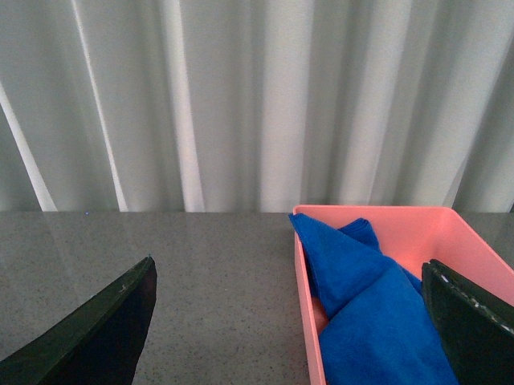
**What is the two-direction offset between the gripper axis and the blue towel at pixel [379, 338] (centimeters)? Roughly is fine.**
13cm to the right and 25cm down.

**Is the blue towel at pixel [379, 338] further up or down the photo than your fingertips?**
Down.

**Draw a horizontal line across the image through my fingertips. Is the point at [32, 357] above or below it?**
Below.

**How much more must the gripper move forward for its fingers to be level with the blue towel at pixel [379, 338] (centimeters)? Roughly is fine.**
About 15cm.

